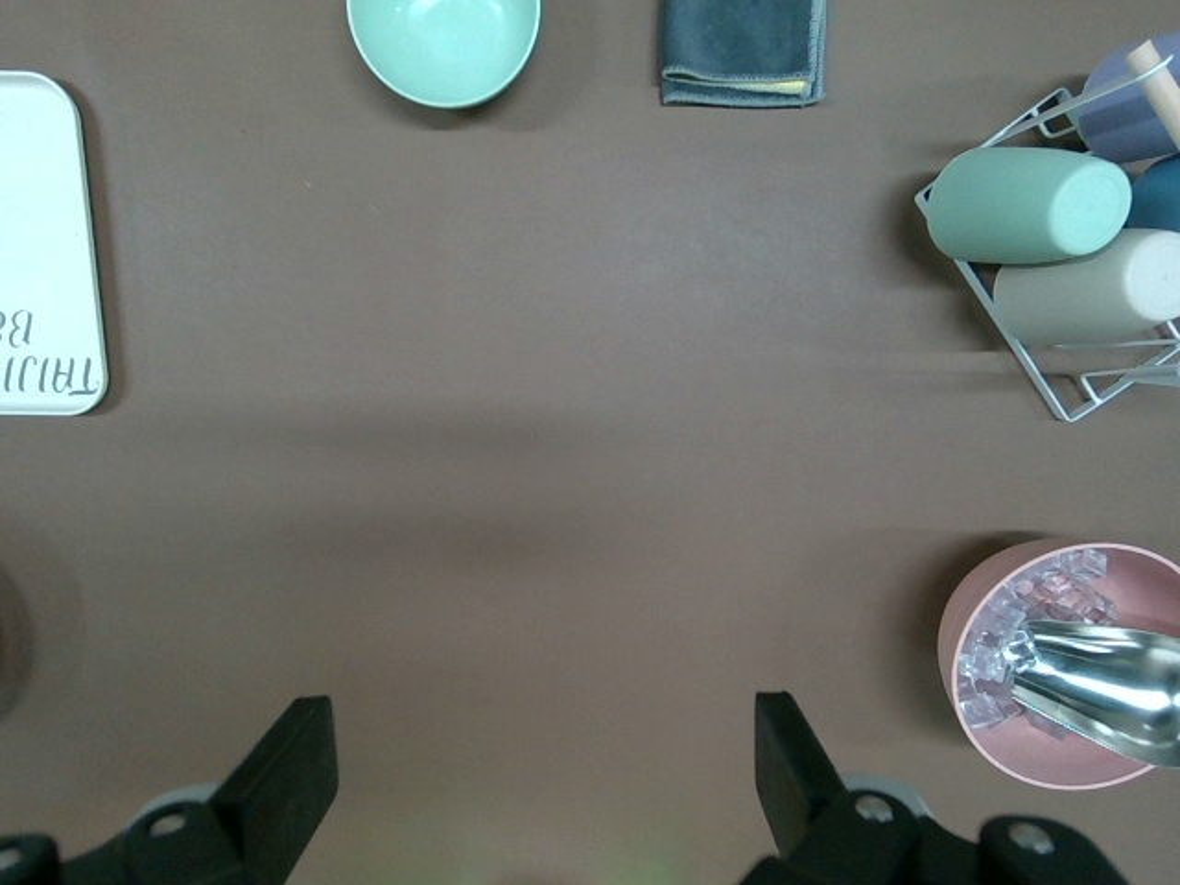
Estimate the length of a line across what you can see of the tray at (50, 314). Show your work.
Actual size ≈ 26.2 cm
Edge pixels: (53, 83), (53, 413)
Apparent size = 413 − 83 = 330 px
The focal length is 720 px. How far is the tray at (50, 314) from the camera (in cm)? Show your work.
Depth = focal length × actual size / apparent size = 720 × 26.2 / 330 = 57.2 cm
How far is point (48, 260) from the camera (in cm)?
57.7
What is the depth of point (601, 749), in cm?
63.8
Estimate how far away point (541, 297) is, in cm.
57.6
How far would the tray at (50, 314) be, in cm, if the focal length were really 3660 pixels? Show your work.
Depth = focal length × actual size / apparent size = 3660 × 26.2 / 330 = 290.6 cm
